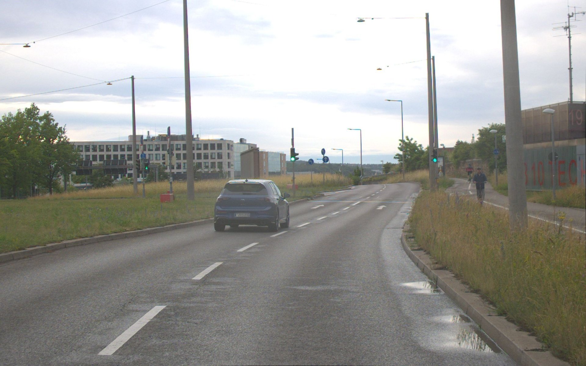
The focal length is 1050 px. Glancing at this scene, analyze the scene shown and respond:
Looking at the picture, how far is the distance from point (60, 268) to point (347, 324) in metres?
6.64

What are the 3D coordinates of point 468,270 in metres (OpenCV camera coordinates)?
(2.29, 1.16, 13.47)

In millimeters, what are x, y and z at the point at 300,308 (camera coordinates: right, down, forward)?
(100, 1403, 11448)

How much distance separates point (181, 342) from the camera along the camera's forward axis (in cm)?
900

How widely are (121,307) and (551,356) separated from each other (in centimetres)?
524

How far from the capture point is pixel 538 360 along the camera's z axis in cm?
762

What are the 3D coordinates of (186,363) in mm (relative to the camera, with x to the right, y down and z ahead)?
(-798, 1402, 8012)

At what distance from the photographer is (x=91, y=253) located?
1821 centimetres

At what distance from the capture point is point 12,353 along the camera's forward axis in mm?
8431

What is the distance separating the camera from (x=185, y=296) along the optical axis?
474 inches

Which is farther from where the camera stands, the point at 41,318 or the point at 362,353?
the point at 41,318

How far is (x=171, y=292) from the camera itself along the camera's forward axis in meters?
12.5

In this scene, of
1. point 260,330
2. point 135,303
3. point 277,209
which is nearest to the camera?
point 260,330

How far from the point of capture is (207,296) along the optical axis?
39.9 feet

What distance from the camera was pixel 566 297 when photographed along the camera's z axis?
8.99 meters

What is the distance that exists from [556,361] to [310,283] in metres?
6.29

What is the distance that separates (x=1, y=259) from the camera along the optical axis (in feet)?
55.5

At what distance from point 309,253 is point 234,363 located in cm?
1054

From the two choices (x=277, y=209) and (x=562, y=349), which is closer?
(x=562, y=349)

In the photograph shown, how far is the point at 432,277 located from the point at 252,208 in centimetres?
1330

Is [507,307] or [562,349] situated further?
[507,307]

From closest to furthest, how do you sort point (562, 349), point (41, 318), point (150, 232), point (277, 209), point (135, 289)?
1. point (562, 349)
2. point (41, 318)
3. point (135, 289)
4. point (150, 232)
5. point (277, 209)

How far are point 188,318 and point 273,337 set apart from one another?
1353 mm
